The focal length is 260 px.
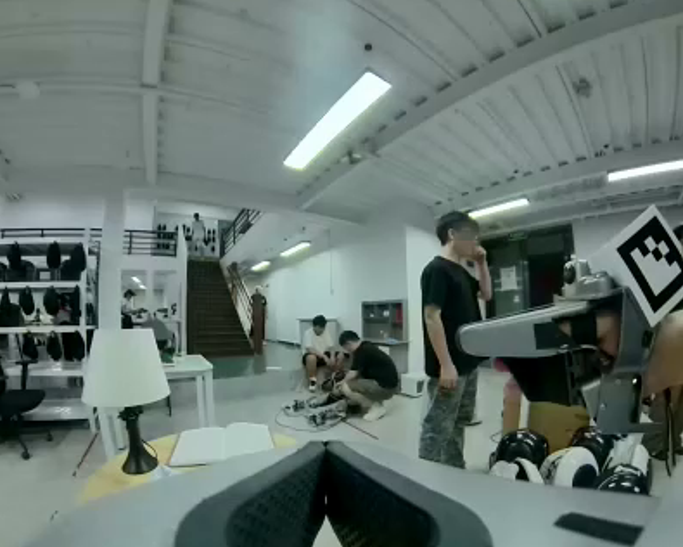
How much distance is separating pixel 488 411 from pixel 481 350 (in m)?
3.113

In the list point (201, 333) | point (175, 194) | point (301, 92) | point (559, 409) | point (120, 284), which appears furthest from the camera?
point (201, 333)

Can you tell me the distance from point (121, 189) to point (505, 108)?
4.196 m

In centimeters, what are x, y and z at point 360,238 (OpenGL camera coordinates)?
(34.0, 63.8, -469.7)

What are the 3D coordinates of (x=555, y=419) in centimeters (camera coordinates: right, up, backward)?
(151.1, -94.6, -135.7)

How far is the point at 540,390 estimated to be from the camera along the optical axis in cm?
17.3

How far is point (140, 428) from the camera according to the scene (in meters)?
1.876

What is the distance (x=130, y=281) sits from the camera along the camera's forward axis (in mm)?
7066

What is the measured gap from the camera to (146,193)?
2838 mm

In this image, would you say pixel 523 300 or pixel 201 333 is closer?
pixel 523 300

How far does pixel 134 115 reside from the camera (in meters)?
1.890

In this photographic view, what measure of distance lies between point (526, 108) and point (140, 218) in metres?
9.775

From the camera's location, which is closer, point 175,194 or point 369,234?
point 175,194

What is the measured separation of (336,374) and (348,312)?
141.7 cm

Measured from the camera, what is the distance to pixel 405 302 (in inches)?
147.11

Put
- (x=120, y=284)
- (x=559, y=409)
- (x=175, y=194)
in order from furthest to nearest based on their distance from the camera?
(x=175, y=194), (x=120, y=284), (x=559, y=409)

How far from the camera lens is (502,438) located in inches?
51.08

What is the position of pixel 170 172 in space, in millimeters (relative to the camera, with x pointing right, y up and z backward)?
(-2173, 1379, -2950)

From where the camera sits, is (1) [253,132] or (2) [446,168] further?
(2) [446,168]

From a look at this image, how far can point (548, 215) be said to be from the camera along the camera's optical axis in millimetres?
3890

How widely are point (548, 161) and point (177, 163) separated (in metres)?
4.535

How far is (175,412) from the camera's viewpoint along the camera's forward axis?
235.8 cm

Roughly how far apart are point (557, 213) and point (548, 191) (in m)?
0.718
